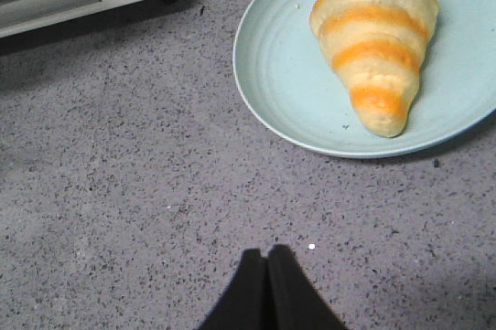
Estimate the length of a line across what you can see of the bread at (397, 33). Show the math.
True size ~ 7.7 cm
Endpoints: (333, 70), (439, 11)
Size in the image = sqrt((439 - 333)**2 + (70 - 11)**2) = 121 px
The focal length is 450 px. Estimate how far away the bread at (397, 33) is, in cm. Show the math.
Distance = focal length * true size / size in the image = 450 * 7.7 / 121 = 28.6 cm
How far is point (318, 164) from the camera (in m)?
0.294
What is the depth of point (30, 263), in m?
0.325
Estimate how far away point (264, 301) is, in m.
0.088
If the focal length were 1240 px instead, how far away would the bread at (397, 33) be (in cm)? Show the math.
Distance = focal length * true size / size in the image = 1240 * 7.7 / 121 = 78.9 cm
